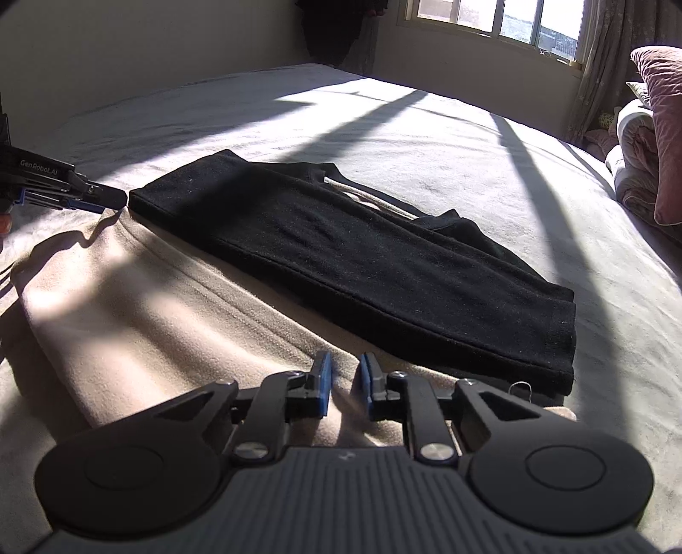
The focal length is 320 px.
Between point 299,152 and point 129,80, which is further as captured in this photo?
point 129,80

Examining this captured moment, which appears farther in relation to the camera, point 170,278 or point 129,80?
point 129,80

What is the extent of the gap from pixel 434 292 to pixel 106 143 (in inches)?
23.88

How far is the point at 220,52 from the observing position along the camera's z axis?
1.47 meters

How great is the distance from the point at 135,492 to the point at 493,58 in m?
2.57

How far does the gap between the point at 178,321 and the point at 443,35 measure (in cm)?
259.7

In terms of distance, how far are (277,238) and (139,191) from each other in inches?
5.94

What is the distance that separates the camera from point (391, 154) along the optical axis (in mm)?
434

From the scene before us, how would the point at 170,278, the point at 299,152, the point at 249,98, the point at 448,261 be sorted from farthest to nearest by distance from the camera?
the point at 249,98 > the point at 299,152 > the point at 448,261 > the point at 170,278

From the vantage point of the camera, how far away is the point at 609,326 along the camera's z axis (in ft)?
0.69

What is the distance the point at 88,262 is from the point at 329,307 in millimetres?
178

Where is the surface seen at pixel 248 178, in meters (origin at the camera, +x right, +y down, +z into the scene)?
(-0.096, -0.104, 0.295)

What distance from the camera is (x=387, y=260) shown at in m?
0.22

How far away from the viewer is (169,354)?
0.14m

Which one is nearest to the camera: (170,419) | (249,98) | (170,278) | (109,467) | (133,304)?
(109,467)

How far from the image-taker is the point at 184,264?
0.18 m

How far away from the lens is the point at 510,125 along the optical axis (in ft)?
3.01

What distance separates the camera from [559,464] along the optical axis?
44mm

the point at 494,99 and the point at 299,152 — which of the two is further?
the point at 494,99

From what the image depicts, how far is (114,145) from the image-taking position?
0.41 m

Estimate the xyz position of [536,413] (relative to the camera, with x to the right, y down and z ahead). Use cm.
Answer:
(4.8, 3.3, 6.4)

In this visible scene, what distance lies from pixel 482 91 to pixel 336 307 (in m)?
2.41

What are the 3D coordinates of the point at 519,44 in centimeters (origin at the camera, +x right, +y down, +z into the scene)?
(125.2, -170.2, 152.0)
